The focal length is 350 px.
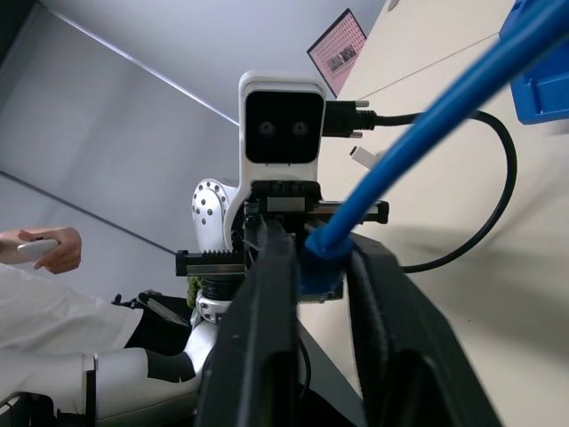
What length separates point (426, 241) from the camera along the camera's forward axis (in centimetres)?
30.1

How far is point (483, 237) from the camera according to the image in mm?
248

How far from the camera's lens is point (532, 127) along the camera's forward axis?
257 mm

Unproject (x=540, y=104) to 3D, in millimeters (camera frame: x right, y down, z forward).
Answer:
(171, -71, 227)

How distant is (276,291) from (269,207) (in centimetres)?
10.4

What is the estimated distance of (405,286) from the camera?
2.79 inches

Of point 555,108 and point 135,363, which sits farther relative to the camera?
point 135,363

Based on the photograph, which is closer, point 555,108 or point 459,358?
point 459,358

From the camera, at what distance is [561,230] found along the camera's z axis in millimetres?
207

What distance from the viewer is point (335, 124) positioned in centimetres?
19.8

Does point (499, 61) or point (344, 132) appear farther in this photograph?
point (344, 132)

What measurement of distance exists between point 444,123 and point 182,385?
0.310 m

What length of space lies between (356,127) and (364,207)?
0.138m

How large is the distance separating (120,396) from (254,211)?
208 mm

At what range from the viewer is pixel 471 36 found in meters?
0.406

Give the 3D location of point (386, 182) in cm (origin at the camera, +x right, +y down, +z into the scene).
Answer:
(2.1, -0.6, 7.0)

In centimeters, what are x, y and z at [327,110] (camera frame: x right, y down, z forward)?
(2.6, -5.6, 19.3)

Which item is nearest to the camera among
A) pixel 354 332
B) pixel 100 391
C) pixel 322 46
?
pixel 354 332

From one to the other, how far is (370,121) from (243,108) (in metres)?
0.077

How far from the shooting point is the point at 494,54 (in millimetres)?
57

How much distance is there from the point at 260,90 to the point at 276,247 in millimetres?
108

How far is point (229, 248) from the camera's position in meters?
0.204

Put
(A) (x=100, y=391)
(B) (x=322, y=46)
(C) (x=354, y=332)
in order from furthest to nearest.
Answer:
(B) (x=322, y=46), (A) (x=100, y=391), (C) (x=354, y=332)
